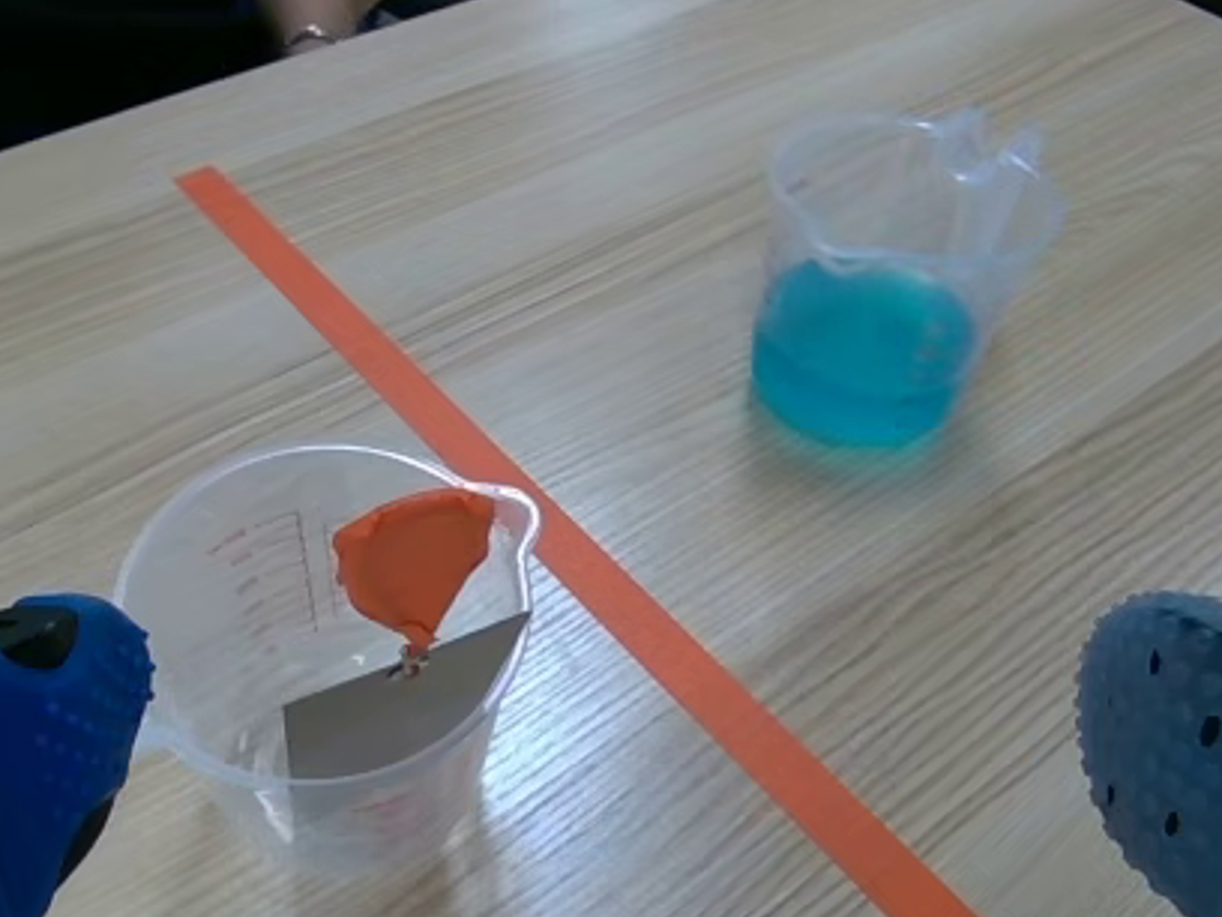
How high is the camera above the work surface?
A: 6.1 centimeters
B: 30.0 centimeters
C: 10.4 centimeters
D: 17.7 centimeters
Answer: B
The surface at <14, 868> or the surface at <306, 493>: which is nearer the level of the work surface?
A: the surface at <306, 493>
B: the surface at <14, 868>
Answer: A
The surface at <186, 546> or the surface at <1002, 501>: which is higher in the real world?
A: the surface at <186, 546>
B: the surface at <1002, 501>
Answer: A
